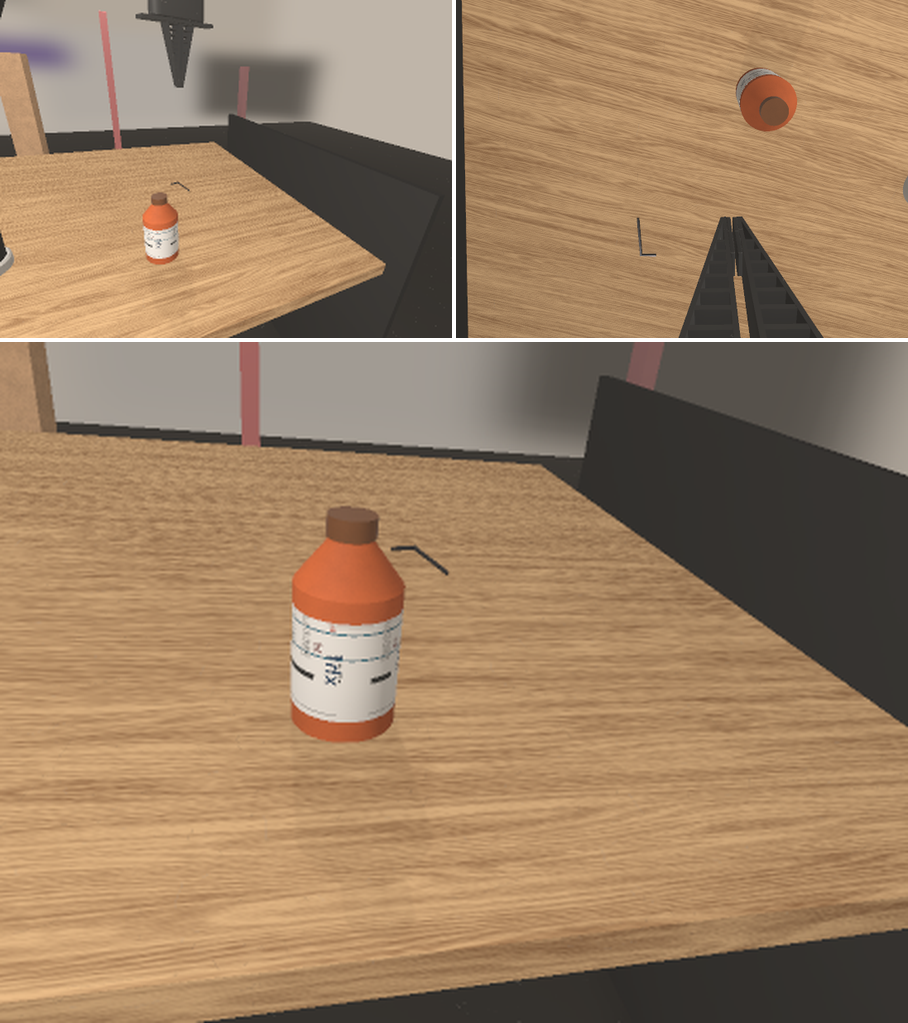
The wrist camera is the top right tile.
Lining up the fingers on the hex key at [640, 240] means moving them 13 cm to the left and 23 cm down.
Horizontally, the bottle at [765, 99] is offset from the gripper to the right.
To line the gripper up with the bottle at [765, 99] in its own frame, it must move 4 cm up.
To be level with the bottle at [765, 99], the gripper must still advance 20 cm.
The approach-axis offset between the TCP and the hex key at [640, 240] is 34 cm.
